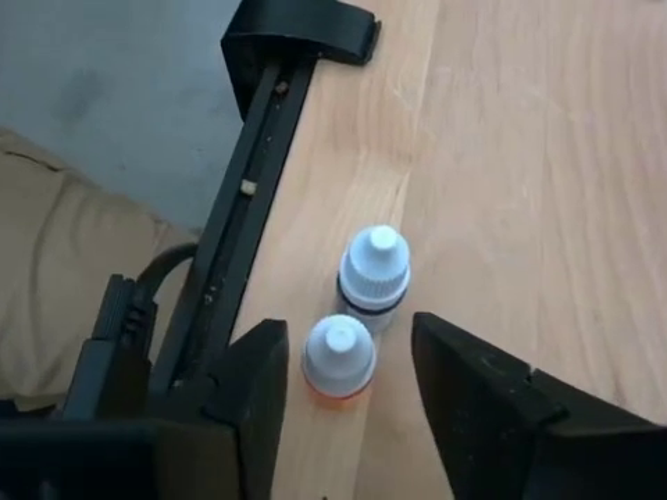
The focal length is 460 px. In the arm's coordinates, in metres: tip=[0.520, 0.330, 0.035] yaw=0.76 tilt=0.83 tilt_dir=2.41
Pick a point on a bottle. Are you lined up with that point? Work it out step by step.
Bottle: at (375, 264)
Spot straight below the gripper: (352, 326)
Gap right in the picture ≈ 0.005 m
Gap up in the picture ≈ 0.009 m
Picture right, in the arm's axes = (cos(yaw), sin(yaw)) = (cos(0.76), sin(0.76)) = (0.725, 0.689)
Picture up, in the arm's axes = (-sin(yaw), cos(yaw)) = (-0.689, 0.725)
Move = gap right × picture right + gap up × picture up = 0.005 × (0.725, 0.689) + 0.009 × (-0.689, 0.725) = (-0.003, 0.010) m
Goal = tip + move = (0.520, 0.330) + (-0.003, 0.010) = (0.517, 0.340) m
Distance to move = √((-0.003)² + 0.010²) = 0.010 m
Lined up (within 0.02 m)? 0.010 < 0.02, so yes
